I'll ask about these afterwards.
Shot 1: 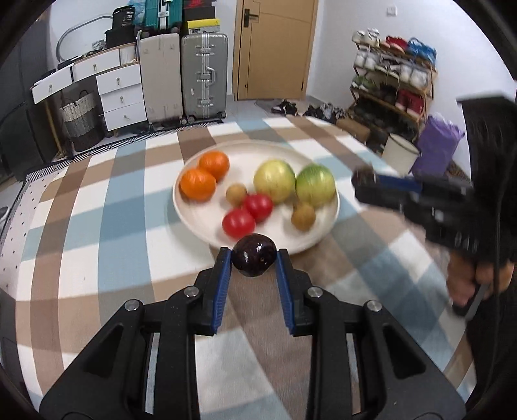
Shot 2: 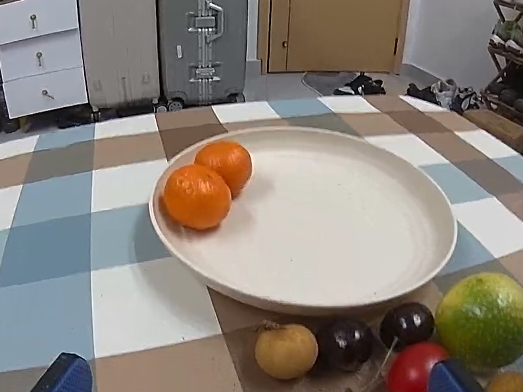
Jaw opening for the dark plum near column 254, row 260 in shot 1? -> Roughly 29 millimeters.
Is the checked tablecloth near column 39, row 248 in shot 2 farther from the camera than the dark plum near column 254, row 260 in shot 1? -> Yes.
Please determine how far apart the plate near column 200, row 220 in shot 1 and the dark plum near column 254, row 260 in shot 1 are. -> Roughly 136 millimeters.
